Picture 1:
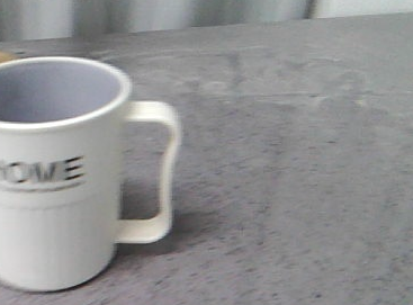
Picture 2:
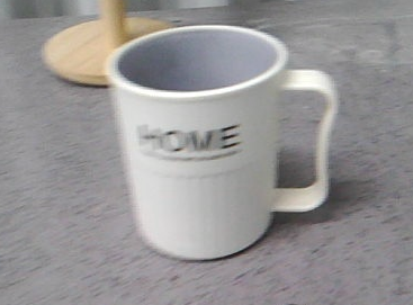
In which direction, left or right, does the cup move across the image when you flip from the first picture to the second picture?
right
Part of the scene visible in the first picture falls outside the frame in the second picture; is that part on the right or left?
right
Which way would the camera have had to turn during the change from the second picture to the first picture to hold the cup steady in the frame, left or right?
left
